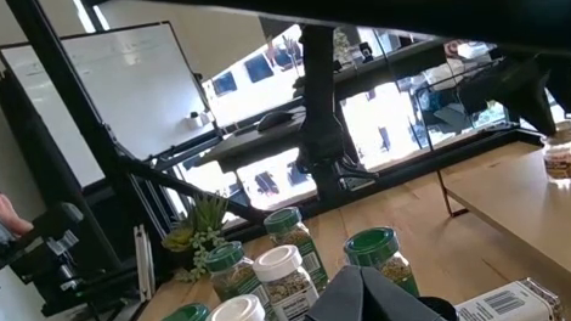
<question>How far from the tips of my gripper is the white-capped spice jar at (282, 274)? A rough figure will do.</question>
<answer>24 cm</answer>
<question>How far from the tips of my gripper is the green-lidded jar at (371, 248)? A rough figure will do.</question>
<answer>20 cm</answer>
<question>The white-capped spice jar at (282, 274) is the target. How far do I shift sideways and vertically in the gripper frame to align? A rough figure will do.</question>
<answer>left by 5 cm, down by 12 cm</answer>
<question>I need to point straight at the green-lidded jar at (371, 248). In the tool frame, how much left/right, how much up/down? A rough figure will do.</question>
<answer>right by 3 cm, down by 8 cm</answer>
